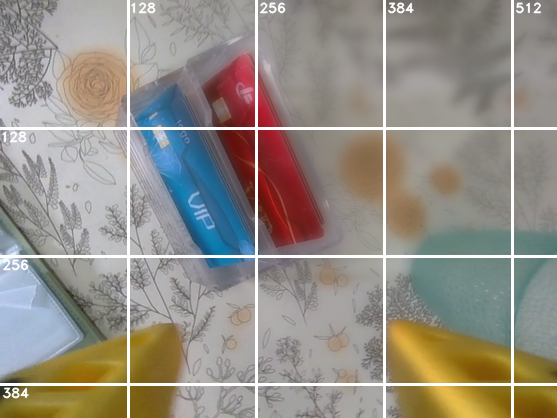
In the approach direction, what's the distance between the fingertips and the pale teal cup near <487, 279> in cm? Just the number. 5.8
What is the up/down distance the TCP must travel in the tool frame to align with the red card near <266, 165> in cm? 2.1 up
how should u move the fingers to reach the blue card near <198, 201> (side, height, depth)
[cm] 4.3 left, 0.1 up, 9.2 forward
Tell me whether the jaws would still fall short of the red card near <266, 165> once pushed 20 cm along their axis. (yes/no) No.
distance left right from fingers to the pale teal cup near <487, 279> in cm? 9.6 right
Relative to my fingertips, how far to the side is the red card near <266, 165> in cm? 0.7 left
